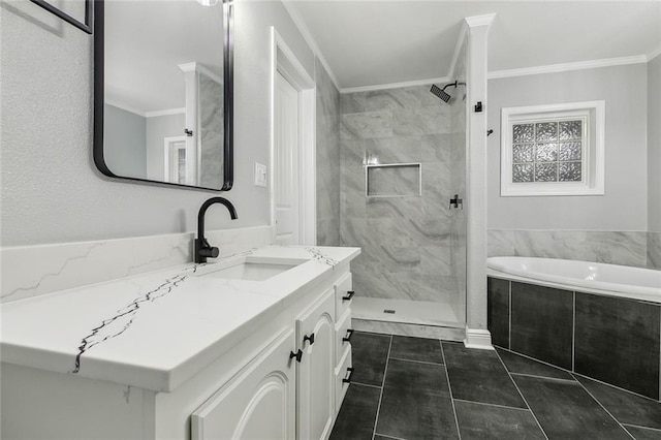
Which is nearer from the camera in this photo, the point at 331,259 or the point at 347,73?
the point at 331,259

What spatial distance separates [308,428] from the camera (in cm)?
99

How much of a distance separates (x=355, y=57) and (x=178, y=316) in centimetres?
289

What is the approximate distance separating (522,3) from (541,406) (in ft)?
8.14

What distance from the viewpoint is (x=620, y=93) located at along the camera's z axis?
2.93 meters

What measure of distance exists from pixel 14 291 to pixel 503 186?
3.49m

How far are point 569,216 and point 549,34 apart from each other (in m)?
1.61

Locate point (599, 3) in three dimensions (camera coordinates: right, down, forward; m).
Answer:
(1.81, -1.46, 2.15)

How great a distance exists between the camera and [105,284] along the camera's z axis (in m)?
0.82

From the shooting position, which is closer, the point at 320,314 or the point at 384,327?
the point at 320,314

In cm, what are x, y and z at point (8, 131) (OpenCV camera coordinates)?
(-68, -19, 67)

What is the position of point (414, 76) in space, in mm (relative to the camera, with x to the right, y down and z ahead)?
(873, -1484, 3312)

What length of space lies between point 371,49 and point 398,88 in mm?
831

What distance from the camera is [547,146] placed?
3.17 metres

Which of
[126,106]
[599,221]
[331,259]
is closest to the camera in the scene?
[126,106]

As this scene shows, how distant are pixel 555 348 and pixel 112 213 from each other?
252cm

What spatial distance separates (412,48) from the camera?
2.74 meters

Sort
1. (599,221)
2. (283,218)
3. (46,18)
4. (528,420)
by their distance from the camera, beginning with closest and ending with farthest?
(46,18) → (528,420) → (283,218) → (599,221)

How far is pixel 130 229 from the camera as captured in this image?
37.6 inches

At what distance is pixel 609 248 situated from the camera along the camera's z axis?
9.59 ft

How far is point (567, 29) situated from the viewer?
2457 mm

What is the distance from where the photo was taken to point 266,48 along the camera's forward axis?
186 centimetres

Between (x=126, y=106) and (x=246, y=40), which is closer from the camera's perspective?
(x=126, y=106)
